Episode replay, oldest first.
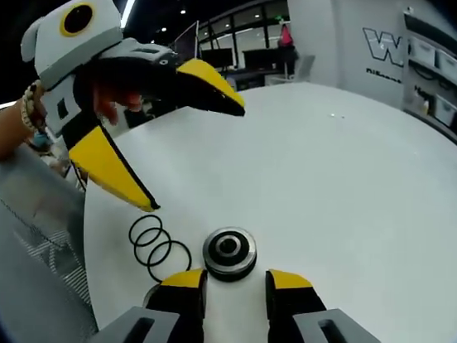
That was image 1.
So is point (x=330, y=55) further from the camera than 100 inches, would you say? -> no
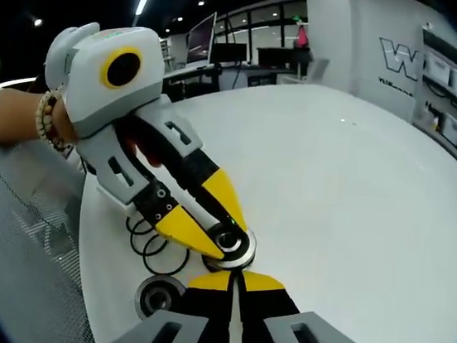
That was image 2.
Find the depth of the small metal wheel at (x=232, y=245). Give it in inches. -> about 4.7 inches
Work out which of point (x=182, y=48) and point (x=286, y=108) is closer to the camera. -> point (x=286, y=108)
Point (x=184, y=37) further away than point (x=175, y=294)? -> yes
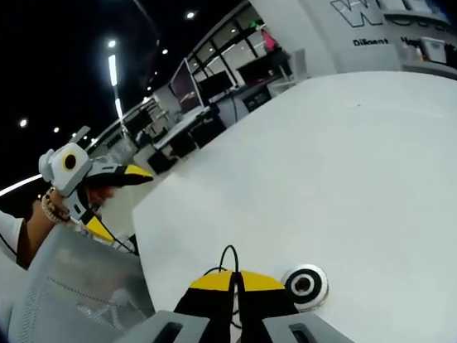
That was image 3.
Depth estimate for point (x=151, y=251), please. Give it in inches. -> about 11.3 inches
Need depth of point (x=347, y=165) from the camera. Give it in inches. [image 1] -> about 8.4 inches
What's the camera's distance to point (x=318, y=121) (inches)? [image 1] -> about 13.7 inches
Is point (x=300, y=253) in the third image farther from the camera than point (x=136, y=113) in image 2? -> yes
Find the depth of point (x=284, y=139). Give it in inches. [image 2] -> about 11.3 inches
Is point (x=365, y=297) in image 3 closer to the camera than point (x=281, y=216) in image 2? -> yes
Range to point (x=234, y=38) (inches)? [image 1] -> about 115.3 inches
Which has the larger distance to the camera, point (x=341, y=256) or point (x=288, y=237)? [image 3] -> point (x=288, y=237)
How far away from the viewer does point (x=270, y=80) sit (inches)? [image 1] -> about 66.3 inches
